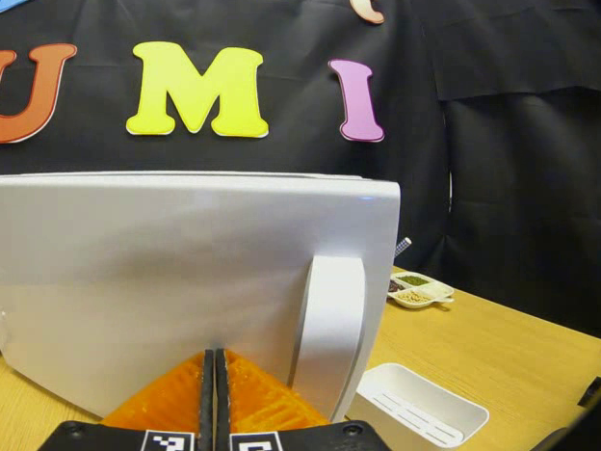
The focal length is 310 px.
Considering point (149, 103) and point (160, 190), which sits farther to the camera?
point (149, 103)

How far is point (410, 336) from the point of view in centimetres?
42.1

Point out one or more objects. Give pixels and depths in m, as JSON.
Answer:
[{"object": "microwave door", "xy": [179, 279], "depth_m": 0.135}]

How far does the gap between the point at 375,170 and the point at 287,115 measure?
320 millimetres

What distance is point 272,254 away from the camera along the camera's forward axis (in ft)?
0.441

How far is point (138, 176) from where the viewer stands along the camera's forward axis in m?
0.129

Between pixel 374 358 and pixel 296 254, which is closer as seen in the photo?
pixel 296 254

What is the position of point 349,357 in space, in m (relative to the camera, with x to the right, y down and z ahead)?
(0.024, 0.062, 0.119)

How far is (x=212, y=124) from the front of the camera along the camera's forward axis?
0.673m

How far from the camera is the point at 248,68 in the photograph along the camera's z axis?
0.701m

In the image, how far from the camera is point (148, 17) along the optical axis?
558 millimetres

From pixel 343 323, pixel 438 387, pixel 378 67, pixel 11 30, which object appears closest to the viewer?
pixel 343 323

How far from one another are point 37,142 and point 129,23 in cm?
42.8

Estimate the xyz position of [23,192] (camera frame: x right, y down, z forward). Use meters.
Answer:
(-0.162, -0.022, 0.126)

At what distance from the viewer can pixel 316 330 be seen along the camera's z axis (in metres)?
0.116

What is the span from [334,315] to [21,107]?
796 mm

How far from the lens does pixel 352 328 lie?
0.117 m

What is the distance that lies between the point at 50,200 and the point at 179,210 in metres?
0.082
